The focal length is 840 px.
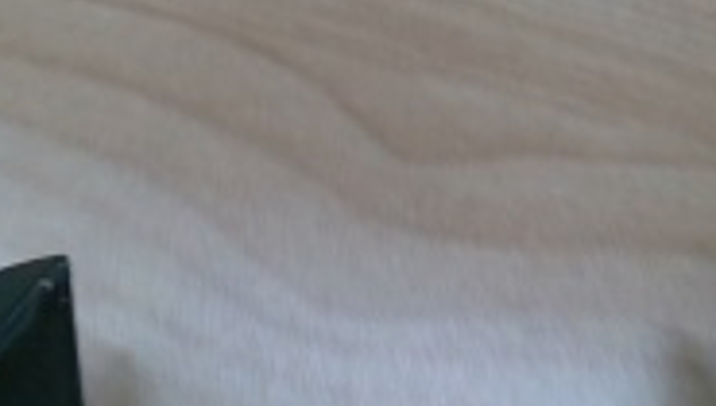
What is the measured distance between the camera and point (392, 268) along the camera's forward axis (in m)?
0.113

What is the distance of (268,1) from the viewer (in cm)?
13.3

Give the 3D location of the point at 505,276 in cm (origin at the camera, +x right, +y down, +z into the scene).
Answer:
(1.9, 1.0, 11.2)

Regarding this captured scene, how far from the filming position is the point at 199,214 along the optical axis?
0.382 ft

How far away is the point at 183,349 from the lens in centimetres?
10.8

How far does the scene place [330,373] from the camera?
0.349 ft

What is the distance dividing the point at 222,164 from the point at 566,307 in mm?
51

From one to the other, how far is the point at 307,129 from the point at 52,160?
0.121 feet

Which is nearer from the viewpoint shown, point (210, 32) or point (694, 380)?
point (694, 380)

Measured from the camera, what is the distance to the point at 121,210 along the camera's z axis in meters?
0.117

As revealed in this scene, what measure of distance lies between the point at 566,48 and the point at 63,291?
0.269 ft

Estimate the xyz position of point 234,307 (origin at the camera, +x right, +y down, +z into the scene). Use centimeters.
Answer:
(-1.6, 1.4, 11.0)

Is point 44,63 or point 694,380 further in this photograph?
point 44,63

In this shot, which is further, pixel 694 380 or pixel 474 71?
pixel 474 71

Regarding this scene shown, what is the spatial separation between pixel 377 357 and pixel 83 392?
38mm

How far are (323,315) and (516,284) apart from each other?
2.6 cm

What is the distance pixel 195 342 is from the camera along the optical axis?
108mm

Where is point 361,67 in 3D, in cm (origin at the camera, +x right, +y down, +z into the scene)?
(0.0, -2.0, 12.7)

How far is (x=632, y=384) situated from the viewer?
0.106 m

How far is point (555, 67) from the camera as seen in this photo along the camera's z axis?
12.7cm
